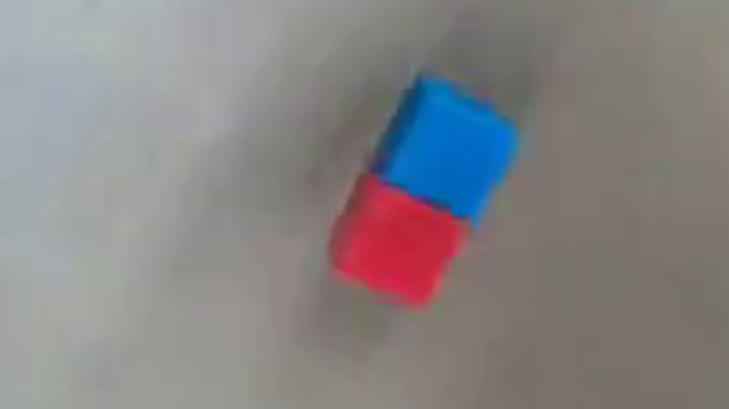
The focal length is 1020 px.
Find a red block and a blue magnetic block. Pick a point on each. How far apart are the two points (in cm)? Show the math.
Red block: at (394, 245), depth ~ 33.4 cm
Blue magnetic block: at (447, 148), depth ~ 33.0 cm
Difference across the image ~ 3.6 cm
Depth difference = 33.4 - 33.0 = 0.4 cm
Straight-line distance = sqrt(difference across the image**2 + depth difference**2) = sqrt(3.6**2 + 0.4**2) = 3.6 cm
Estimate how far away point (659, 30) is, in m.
0.368
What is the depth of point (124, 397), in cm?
36.9
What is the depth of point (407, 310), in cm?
37.9
